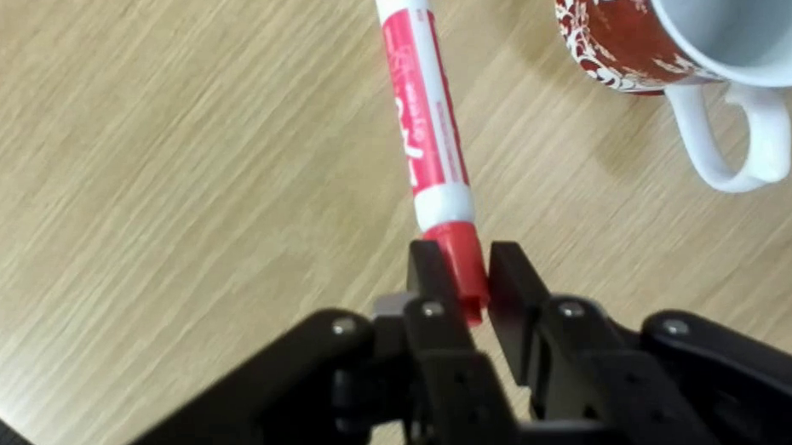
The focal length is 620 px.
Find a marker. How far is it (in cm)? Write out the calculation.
Position in the image: (424, 102)
Opposite edges: (405, 151), (459, 141)
Apparent size = sqrt((459 - 405)**2 + (151 - 141)**2) = 55 px
Actual size ~ 1.6 cm
Distance from the camera = focal length * actual size / apparent size = 620 * 1.6 / 55 = 18.0 cm
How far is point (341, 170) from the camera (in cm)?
30.8
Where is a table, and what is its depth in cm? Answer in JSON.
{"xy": [99, 162], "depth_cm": 31.1}
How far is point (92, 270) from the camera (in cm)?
31.8
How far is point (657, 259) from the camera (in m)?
0.31
